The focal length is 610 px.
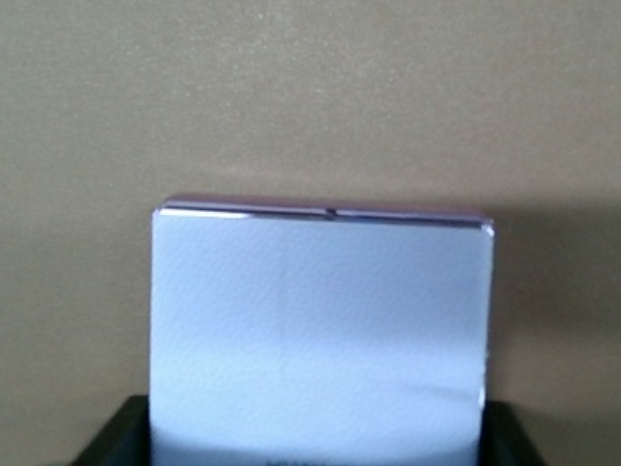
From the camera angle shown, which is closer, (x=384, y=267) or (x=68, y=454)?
(x=384, y=267)

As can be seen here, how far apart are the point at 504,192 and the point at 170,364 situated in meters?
0.085

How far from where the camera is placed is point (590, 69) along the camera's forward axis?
0.131 m

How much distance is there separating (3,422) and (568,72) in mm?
168

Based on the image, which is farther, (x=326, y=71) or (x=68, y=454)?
(x=68, y=454)

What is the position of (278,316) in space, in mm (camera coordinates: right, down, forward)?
(-7, 18, 132)

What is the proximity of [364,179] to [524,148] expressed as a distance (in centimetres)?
3.8

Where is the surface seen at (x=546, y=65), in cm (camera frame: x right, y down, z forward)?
(5.4, -3.8, 13.3)

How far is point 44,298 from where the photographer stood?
163mm

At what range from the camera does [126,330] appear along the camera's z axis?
160 millimetres

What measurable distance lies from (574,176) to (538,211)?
0.038ft

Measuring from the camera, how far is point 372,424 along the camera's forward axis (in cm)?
13.2

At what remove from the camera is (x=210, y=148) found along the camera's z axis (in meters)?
0.150

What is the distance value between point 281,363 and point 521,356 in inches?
2.26

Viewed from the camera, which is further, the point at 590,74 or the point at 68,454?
the point at 68,454

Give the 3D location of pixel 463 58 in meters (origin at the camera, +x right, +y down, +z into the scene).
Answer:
(0.035, -0.040, 0.136)

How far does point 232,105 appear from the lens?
147 mm

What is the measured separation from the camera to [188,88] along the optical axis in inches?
5.85

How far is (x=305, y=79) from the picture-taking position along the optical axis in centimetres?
14.3

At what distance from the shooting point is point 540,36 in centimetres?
13.2

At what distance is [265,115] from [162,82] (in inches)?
1.06
